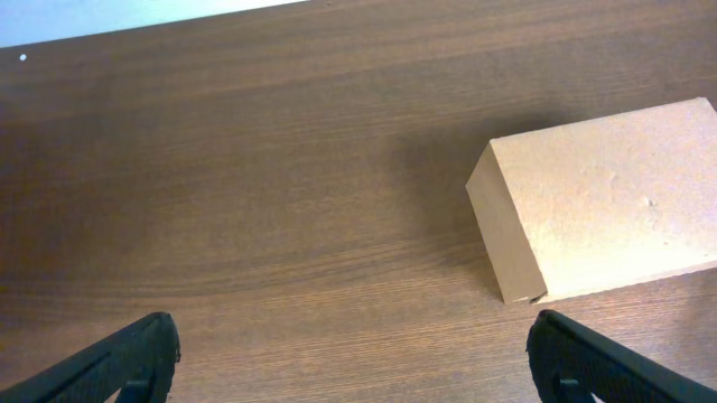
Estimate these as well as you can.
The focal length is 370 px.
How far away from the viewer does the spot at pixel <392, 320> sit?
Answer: 360 mm
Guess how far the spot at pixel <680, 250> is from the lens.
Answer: 265 mm
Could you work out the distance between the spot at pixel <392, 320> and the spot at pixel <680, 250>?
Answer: 239 mm
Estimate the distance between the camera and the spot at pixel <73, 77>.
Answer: 513 mm
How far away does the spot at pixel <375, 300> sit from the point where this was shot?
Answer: 368 mm
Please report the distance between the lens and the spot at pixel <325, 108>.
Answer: 464 mm
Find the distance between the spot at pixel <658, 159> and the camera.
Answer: 296 mm
